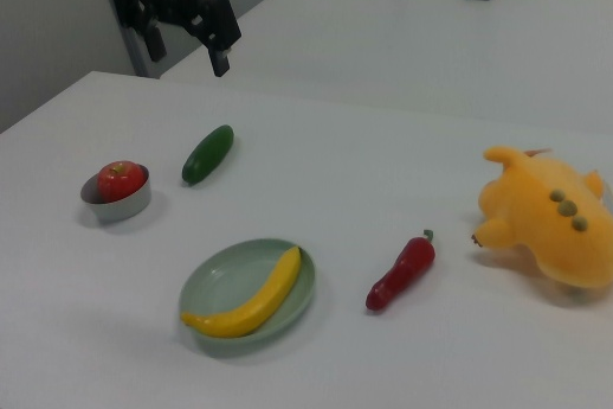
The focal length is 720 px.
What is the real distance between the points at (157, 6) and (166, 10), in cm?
1.7
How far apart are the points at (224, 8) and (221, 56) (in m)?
0.060
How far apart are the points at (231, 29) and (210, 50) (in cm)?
3.7
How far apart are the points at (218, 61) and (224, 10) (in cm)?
6.7
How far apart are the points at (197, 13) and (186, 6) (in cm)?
2.3
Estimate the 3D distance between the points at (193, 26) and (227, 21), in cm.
3.9
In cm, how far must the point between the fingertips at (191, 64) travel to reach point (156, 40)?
5.0
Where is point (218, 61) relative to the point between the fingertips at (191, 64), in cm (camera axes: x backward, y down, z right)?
3.6, 0.0, 4.1
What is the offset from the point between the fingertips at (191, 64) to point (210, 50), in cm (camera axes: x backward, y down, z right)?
4.6, -1.1, 3.3
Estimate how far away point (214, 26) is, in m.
0.780
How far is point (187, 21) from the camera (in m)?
0.787
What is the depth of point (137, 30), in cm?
84.0
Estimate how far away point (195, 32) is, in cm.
79.2
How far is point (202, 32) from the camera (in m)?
0.796
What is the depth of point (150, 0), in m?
0.795
